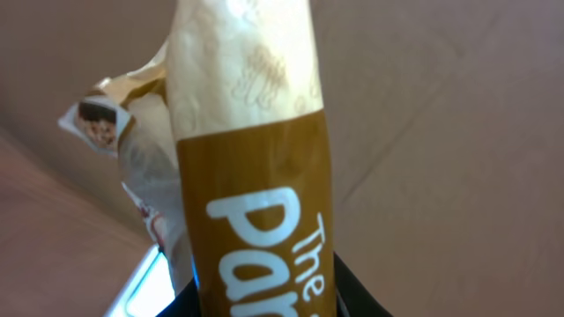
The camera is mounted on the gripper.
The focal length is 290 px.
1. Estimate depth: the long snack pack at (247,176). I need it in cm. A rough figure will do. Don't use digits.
Six centimetres.
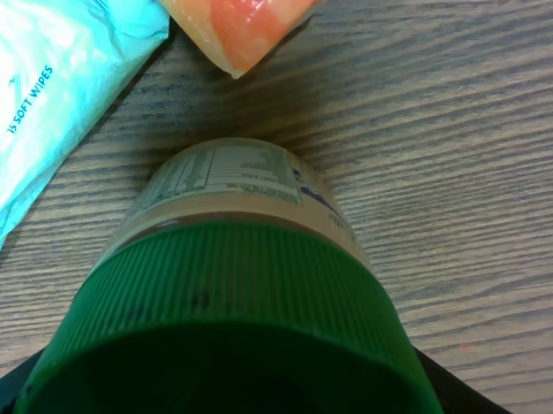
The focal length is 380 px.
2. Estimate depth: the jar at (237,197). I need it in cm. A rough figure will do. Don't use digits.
Seven centimetres.
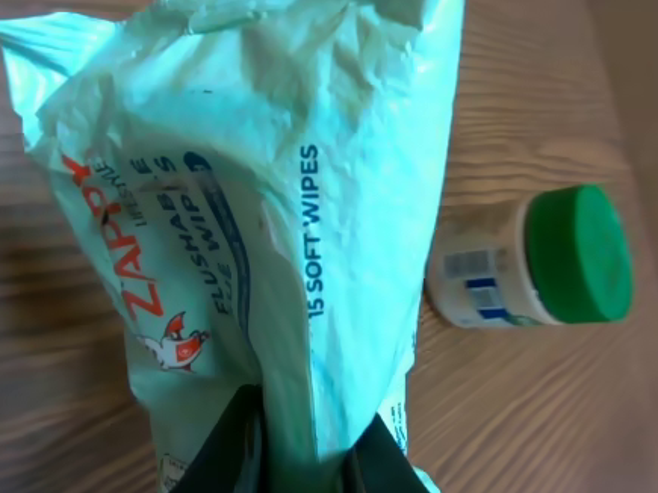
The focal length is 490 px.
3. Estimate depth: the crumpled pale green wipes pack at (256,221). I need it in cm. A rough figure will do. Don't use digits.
Seven centimetres.
